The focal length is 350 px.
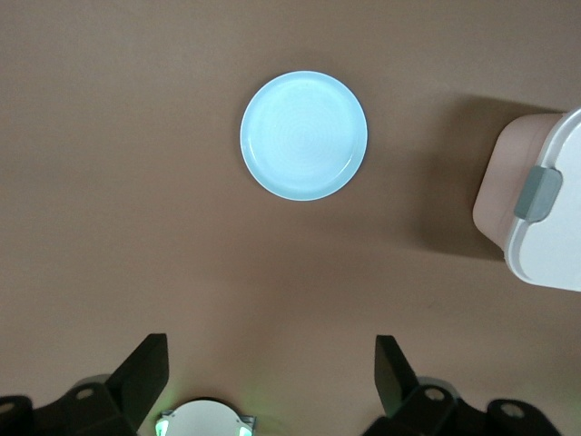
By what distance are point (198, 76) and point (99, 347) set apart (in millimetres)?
503

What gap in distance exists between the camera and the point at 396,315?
649mm

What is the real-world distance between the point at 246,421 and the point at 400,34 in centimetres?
74.0

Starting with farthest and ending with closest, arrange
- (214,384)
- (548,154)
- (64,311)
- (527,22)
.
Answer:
(214,384)
(64,311)
(527,22)
(548,154)

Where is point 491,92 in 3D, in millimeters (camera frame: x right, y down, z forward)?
(300, -196, 527)

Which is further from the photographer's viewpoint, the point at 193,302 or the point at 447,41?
the point at 193,302

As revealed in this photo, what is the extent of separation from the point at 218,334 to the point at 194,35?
0.487 m

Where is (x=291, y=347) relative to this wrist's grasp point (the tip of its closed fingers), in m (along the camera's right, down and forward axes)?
(0.007, 0.173, 0.494)

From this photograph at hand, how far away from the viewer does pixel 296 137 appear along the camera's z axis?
1.723ft

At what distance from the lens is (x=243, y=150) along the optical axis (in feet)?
1.693

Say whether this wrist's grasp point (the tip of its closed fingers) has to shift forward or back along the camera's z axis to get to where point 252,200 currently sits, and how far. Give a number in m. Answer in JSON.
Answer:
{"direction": "forward", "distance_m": 0.395}

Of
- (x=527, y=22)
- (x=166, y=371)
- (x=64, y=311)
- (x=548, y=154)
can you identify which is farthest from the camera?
(x=64, y=311)

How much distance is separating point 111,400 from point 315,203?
0.482 meters

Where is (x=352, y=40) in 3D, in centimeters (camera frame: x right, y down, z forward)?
(8.3, -25.5, 49.2)

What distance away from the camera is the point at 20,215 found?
54.3cm

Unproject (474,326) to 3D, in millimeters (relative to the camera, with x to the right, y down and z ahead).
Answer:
(346, 200, 668)

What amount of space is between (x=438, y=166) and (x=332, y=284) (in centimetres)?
26.4

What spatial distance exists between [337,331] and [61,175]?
0.525 m

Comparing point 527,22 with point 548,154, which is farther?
point 527,22

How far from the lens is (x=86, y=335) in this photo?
0.622 meters

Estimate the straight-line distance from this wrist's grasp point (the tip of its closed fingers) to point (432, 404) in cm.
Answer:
8.2

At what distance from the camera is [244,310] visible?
0.624m

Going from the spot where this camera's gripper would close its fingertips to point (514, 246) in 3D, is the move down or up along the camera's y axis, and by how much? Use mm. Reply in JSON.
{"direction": "up", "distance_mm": 31}

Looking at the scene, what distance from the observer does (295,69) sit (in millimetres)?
500

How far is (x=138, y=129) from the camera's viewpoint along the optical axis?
0.512 metres

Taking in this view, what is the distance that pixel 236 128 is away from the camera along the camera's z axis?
521 mm

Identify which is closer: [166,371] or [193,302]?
[166,371]
